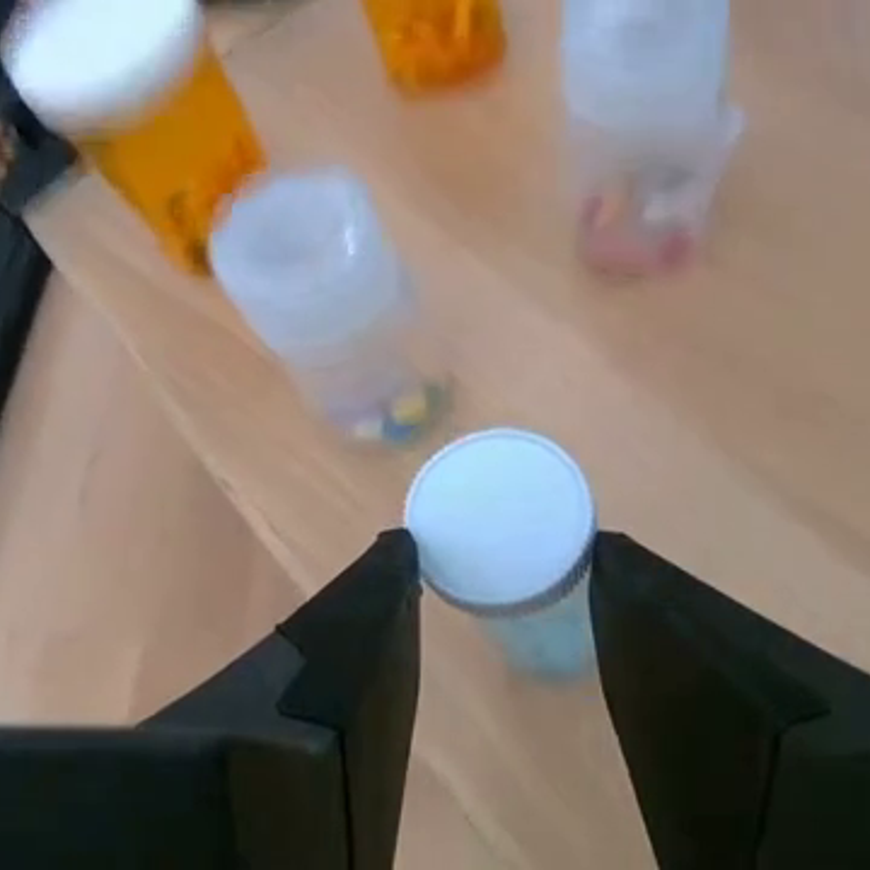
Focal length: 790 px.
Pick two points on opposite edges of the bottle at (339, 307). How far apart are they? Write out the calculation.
Real span ≈ 3.0 cm
Edges: (266, 342), (406, 276)
Apparent span = √((406 − 266)² + (342 − 276)²) = 155 px
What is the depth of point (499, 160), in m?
0.217
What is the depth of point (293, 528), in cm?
18.5
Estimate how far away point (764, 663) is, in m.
0.069
